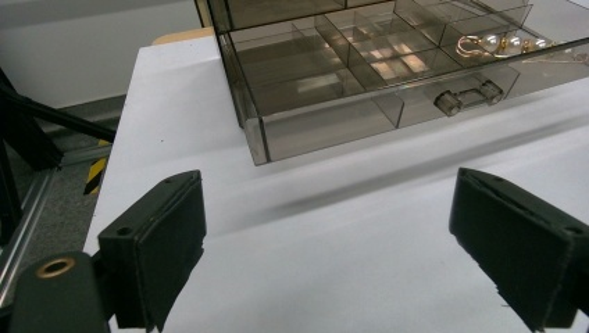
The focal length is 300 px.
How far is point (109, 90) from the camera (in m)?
1.298
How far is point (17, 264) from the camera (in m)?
0.846
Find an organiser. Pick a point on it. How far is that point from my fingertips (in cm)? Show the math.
Where the fingertips would meet: pixel (320, 186), depth ≈ 11.4 cm
Organiser: pixel (349, 70), depth ≈ 22.0 cm
Forward = object depth - fingertip depth = 22.0 - 11.4 = 10.6 cm
Right of the fingertips ≈ 3.0 cm
Down from the fingertips ≈ -7.8 cm
Distance = sqrt(forward^2 + right^2 + down^2) = sqrt(10.6^2 + 3.0^2 + (-7.8)^2) = 13.5 cm
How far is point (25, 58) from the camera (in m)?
1.125
